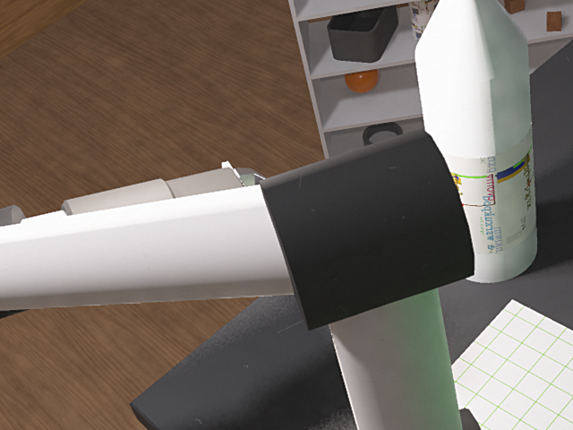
[request] Work out which of the spot at pixel column 21, row 12 and the spot at pixel column 538, row 169 is closer to the camera.
Options: the spot at pixel column 538, row 169 | the spot at pixel column 21, row 12
[reply] the spot at pixel column 538, row 169
[request] If I drew a straight line from the spot at pixel column 497, row 265 to the spot at pixel column 537, row 259, how long would it be?
Options: 49 mm | 99 mm
[reply] 49 mm
[request] closest to cam between the spot at pixel column 84, row 98 and the spot at pixel column 515, row 190?
Options: the spot at pixel column 515, row 190 | the spot at pixel column 84, row 98
[reply] the spot at pixel column 515, row 190
[request] Please tell me the depth of the spot at pixel column 171, row 167 as seen from the camera.
Options: 2639 mm | 5197 mm
[reply] 2639 mm
[request] Can you tell how far the spot at pixel column 497, row 265 is from the camera?
Options: 938 mm | 2026 mm
[reply] 938 mm
[request] What's the camera's distance to the spot at pixel column 537, row 259?
Options: 963 mm | 1359 mm
[reply] 963 mm
[request] Please estimate how far the spot at pixel column 21, row 12 lies from the spot at pixel column 515, row 190.
Options: 2553 mm | 996 mm | 1595 mm
[reply] 2553 mm
